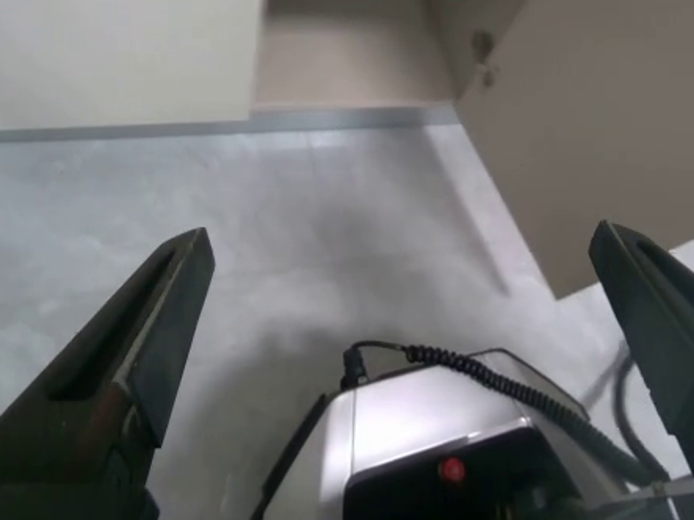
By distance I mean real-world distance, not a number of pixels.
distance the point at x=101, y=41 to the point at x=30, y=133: 11.6 inches
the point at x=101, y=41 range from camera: 23.5 inches
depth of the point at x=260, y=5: 23.2 inches
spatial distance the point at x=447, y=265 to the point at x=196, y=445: 20.1 inches
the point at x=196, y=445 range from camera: 29.0 inches
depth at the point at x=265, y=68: 32.4 inches
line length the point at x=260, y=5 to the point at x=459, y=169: 21.3 inches
